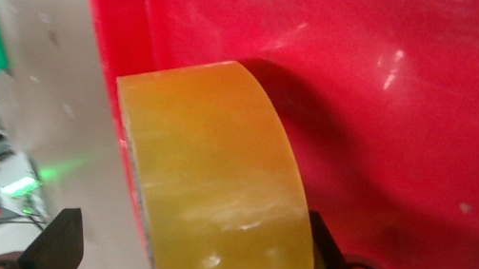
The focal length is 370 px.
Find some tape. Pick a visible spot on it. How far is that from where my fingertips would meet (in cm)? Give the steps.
Where the fingertips would meet: pixel (195, 219), depth ≈ 16.4 cm
Tape: pixel (222, 198), depth ≈ 10.6 cm
Ahead = object depth - fingertip depth = 10.6 - 16.4 = -5.8 cm
Right of the fingertips ≈ 1.2 cm
Down from the fingertips ≈ -2.7 cm
Straight-line distance = √(ahead² + right² + down²) = √((-5.8)² + 1.2² + (-2.7)²) = 6.5 cm
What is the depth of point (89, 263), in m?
0.80
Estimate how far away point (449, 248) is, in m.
0.12
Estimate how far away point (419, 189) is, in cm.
12.0
